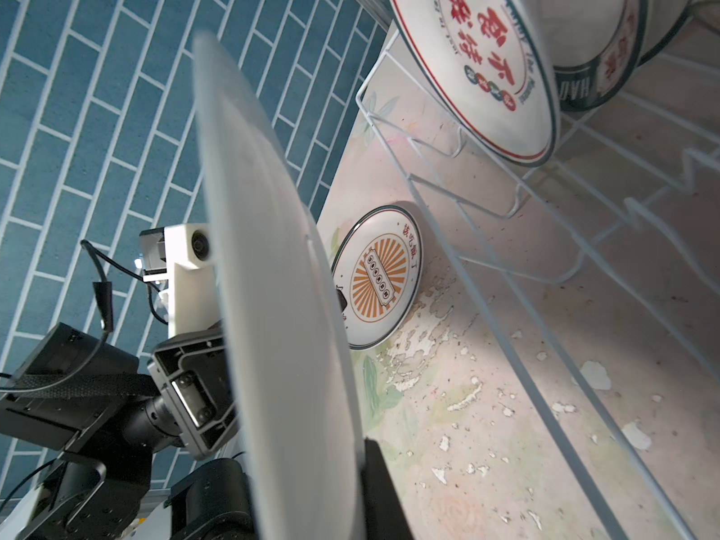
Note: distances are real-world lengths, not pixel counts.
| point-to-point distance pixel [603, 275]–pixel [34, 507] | 17.3 in. |
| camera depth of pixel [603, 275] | 8.7 in. |
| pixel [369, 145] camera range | 20.9 in. |
